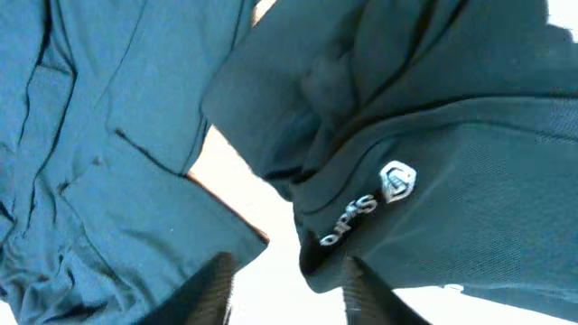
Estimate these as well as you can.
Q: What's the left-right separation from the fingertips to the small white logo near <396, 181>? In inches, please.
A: right: 1.8 in
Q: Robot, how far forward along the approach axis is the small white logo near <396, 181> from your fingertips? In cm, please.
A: roughly 4.0 cm
